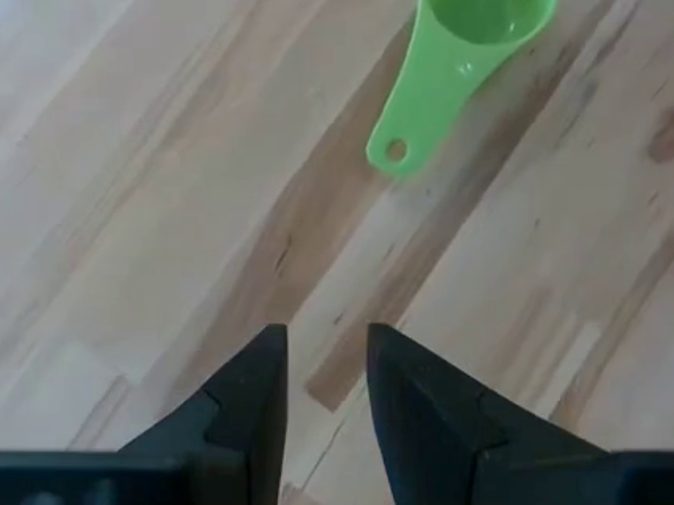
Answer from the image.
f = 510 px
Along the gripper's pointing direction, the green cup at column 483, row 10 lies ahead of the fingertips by 21.4 centimetres.
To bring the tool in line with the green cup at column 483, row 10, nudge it right.
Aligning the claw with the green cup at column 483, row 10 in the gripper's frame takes 9.8 centimetres right and 8.9 centimetres up.
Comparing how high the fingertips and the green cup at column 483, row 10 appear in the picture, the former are lower.
